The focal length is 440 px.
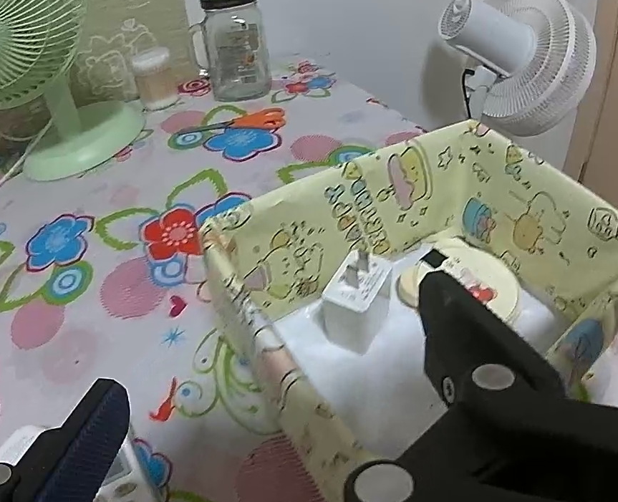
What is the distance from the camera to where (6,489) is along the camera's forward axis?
0.060 m

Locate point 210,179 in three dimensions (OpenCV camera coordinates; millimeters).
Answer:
(-93, -69, 411)

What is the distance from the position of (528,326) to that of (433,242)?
8.9cm

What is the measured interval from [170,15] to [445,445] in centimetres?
64.9

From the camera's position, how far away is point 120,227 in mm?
372

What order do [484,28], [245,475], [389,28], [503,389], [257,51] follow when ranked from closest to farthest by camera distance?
[503,389] → [245,475] → [257,51] → [484,28] → [389,28]

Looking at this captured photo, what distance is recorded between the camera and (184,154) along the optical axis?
0.453 m

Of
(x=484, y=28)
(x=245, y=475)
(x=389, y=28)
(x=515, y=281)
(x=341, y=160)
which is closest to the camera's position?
(x=245, y=475)

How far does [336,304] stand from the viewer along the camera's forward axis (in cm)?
22.7

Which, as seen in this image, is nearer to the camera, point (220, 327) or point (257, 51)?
point (220, 327)

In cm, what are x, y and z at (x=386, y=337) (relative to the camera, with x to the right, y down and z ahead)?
(4.7, 5.2, 26.2)

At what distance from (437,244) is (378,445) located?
149 mm

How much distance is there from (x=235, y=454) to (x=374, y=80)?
0.726 meters

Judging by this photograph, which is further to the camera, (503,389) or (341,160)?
(341,160)

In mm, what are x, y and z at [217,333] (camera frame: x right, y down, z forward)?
(-60, 54, 281)

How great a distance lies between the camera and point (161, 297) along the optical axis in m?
0.306

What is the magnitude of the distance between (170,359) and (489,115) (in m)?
0.685

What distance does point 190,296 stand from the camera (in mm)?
305

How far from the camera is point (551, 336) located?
0.244 m

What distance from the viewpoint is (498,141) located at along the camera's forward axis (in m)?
0.254

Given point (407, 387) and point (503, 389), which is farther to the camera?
point (407, 387)

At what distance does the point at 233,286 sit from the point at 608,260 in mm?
200

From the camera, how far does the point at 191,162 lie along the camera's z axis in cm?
43.8
